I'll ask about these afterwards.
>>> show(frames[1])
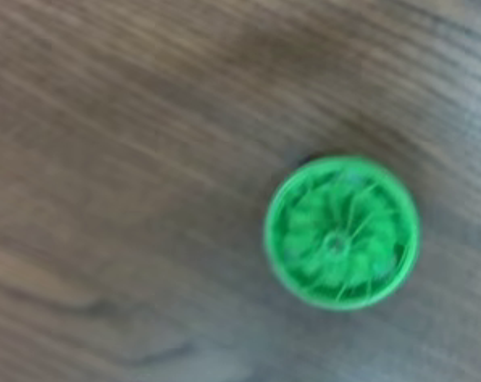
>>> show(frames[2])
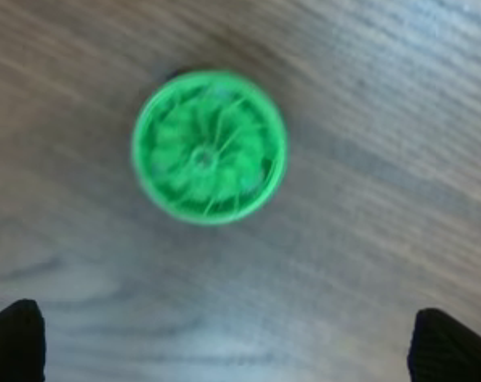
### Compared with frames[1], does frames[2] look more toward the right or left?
right

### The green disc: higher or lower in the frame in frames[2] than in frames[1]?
higher

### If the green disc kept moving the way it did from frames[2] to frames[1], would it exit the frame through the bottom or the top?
the bottom

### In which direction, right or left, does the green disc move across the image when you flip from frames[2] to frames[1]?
right

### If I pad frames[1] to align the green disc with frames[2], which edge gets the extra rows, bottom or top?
bottom

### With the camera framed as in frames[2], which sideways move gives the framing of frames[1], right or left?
left

